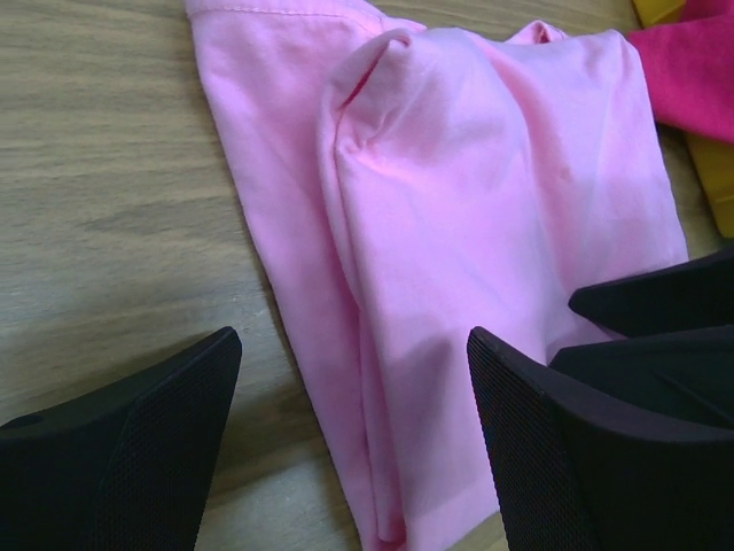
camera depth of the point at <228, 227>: 16.2 centimeters
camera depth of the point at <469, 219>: 18.1 centimeters
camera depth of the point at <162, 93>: 15.7 centimeters
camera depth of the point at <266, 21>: 15.3 centimeters
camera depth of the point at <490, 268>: 18.5 centimeters
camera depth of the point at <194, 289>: 15.3 centimeters
